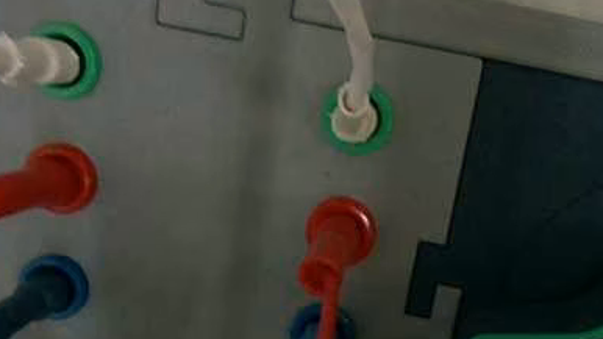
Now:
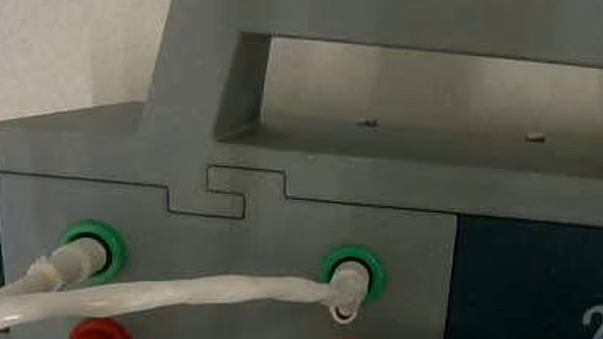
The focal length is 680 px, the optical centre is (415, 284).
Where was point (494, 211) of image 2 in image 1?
[524, 59]
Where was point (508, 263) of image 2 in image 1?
[533, 122]
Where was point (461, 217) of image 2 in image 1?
[487, 63]
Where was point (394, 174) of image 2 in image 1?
[417, 3]
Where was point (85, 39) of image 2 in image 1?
out of view
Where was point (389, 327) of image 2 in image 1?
[393, 187]
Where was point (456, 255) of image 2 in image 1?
[477, 107]
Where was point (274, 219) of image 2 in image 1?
[275, 44]
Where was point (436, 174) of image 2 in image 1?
[464, 7]
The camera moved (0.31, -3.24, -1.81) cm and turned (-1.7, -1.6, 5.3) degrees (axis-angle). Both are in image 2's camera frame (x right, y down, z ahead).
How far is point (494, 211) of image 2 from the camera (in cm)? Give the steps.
In image 1: (524, 59)
Lens distortion: small
With the camera's turn undone = (524, 59) rotated by (1.7, 1.6, -5.3) degrees = (522, 25)
Disparity in y = 25 − 211 = -186 px
Pixels from centre = 25 − 284 = -259 px
Depth = (focal length × move down − pixels from centre × move ahead) ÷ disparity = (680 × (-3.24) − (-259) × (-1.81)) ÷ (-186) = (-2203.2 − 468.79) ÷ (-186) = -2671.99 ÷ (-186) = 14.4 cm
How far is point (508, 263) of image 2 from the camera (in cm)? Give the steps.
In image 1: (533, 122)
Lens distortion: small
With the camera's turn undone = (533, 122) rotated by (1.7, 1.6, -5.3) degrees = (537, 88)
Disparity in y = 88 − 263 = -175 px
Pixels from centre = 88 − 284 = -196 px
Depth = (focal length × move down − pixels from centre × move ahead) ÷ disparity = (680 × (-3.24) − (-196) × (-1.81)) ÷ (-175) = (-2203.2 − 354.76) ÷ (-175) = -2557.96 ÷ (-175) = 14.6 cm
